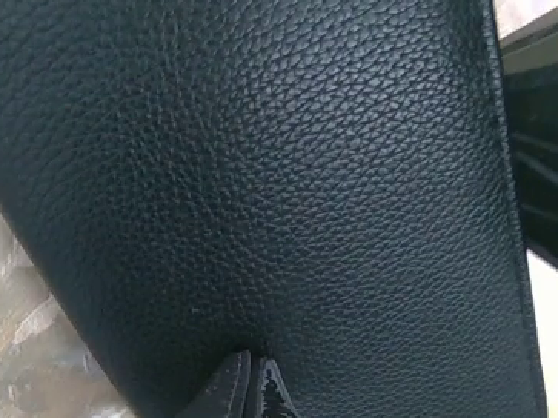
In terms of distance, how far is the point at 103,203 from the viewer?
126 mm

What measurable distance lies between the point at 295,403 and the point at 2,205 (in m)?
0.086

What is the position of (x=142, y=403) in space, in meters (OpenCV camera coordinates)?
(-0.034, 0.048, 0.145)

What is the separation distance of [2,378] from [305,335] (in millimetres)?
74

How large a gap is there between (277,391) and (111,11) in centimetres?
7.8

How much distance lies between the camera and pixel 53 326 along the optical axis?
0.474ft

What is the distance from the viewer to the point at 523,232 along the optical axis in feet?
0.486

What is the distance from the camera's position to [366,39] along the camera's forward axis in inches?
4.90

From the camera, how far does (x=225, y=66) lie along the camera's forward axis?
122mm

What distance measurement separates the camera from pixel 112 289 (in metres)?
0.132

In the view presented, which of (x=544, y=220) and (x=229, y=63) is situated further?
(x=544, y=220)

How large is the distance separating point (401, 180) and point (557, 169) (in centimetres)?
3.7

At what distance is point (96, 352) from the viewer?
0.456 feet

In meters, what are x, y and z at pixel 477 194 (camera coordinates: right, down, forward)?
(0.046, -0.003, 0.141)

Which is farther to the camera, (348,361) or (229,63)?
(348,361)

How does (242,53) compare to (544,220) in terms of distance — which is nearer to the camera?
(242,53)

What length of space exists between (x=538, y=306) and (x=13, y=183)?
22.6cm

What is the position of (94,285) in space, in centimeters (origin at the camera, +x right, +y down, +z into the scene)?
(-4.0, 1.7, 13.1)

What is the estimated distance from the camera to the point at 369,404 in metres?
0.159

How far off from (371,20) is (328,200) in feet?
0.126

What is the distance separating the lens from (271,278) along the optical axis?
0.460ft
